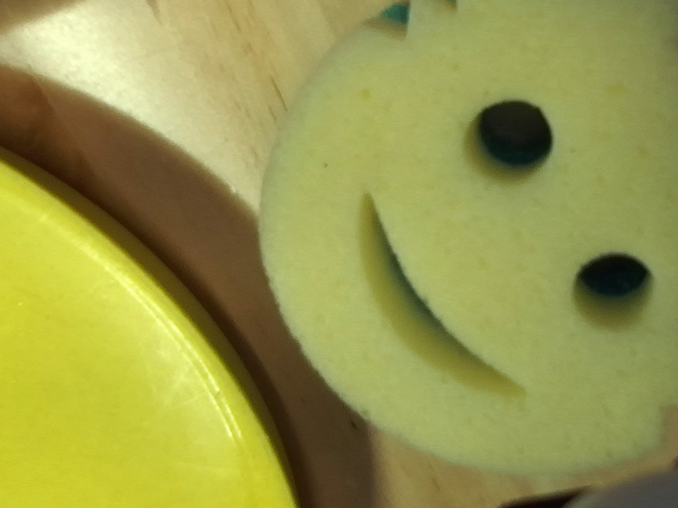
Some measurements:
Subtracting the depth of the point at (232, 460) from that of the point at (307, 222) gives -7 cm.
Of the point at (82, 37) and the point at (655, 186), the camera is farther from the point at (82, 37).
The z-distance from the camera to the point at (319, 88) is 15 cm.
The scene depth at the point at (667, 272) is 15 cm.
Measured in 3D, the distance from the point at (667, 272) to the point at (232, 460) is 13 cm.
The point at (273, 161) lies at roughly 16 cm from the camera.
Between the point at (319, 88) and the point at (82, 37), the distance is 7 cm.
